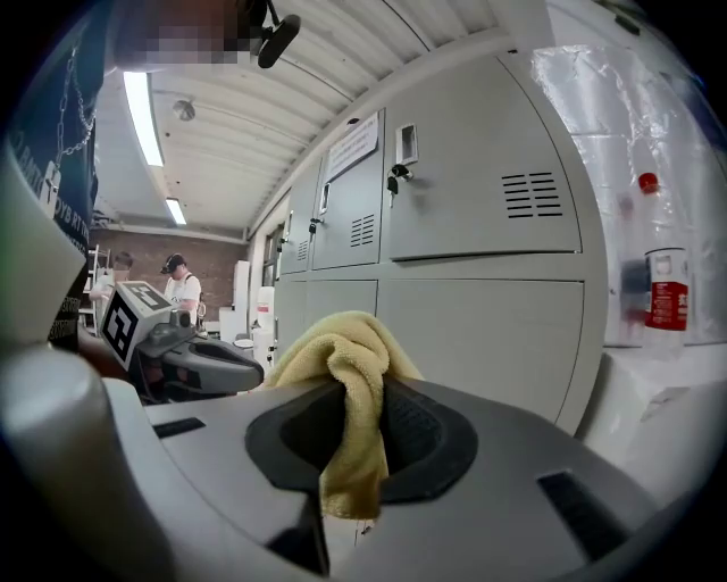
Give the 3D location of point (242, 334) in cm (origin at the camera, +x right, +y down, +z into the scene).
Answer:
(-231.2, 84.7, 275.5)

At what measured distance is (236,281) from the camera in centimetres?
344.1

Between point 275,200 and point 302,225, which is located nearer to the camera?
point 302,225

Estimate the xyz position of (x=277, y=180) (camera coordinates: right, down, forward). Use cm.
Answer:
(-133.8, -165.2, 217.5)

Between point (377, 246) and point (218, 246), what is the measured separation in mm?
5419

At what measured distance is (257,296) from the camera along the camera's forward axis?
12.131 feet

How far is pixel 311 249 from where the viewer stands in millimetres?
508

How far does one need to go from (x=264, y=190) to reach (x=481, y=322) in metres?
3.364

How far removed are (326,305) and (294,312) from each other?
194mm

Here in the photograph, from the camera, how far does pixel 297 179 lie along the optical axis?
2.252 feet

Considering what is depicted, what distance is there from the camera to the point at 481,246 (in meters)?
0.187

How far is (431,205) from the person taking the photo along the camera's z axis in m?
0.233

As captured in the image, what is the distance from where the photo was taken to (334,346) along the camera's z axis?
9.6cm

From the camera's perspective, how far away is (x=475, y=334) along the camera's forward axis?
0.191m

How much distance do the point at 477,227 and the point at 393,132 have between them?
29.5cm

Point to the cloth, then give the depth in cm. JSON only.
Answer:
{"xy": [350, 410], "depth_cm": 8.7}

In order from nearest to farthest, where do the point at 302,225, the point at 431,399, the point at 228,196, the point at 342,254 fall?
the point at 431,399 < the point at 342,254 < the point at 302,225 < the point at 228,196

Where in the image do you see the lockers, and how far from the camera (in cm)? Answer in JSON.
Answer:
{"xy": [490, 262], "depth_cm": 18.3}

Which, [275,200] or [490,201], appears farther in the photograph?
[275,200]
